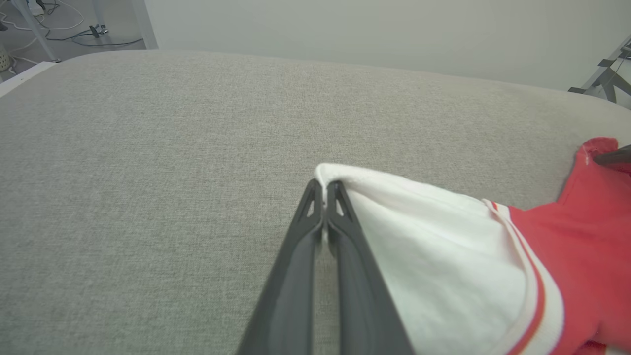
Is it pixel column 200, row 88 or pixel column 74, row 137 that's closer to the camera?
Pixel column 74, row 137, it seems.

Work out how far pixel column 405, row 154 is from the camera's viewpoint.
Close to 22.6 centimetres.

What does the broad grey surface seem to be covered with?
Woven fabric

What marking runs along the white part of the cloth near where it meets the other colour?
Thin red stripes run along the white fabric.

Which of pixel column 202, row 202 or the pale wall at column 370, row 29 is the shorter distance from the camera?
That would be pixel column 202, row 202.

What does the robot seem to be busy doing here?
Handling or folding clothing

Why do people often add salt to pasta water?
To season the pasta

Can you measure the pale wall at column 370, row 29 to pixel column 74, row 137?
About 56.6 centimetres apart.

